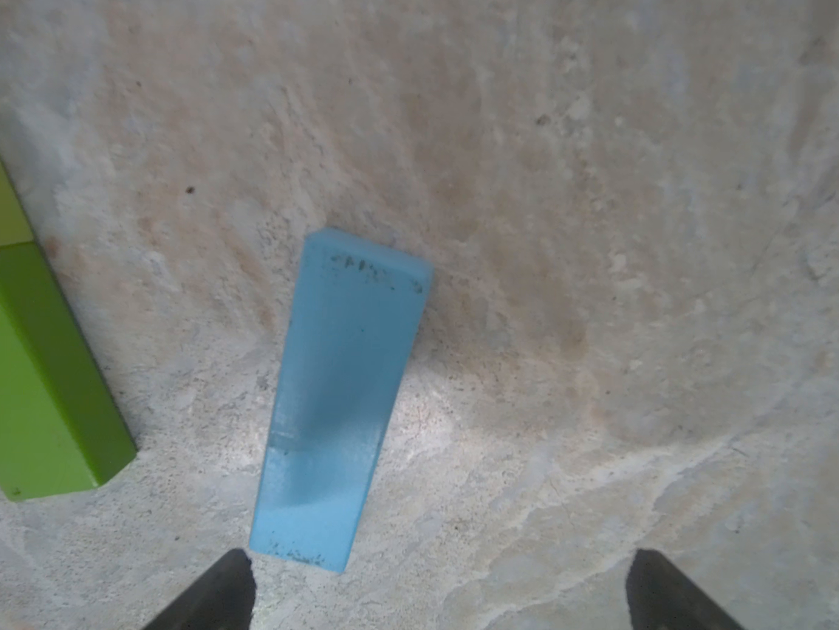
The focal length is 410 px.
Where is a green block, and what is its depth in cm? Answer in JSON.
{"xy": [0, 371], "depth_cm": 10.0}
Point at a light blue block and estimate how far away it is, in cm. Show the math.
Position in the image: (339, 402)
Edge pixels: (293, 559), (372, 243)
Apparent size = √((372 - 293)² + (559 - 243)²) = 326 px
True size ≈ 8.7 cm
Distance from the camera = focal length × true size / apparent size = 410 × 8.7 / 326 = 10.9 cm
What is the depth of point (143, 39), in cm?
8.9
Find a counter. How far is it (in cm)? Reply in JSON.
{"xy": [695, 262], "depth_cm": 10.1}
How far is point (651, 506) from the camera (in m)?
0.126
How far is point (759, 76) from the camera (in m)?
0.088
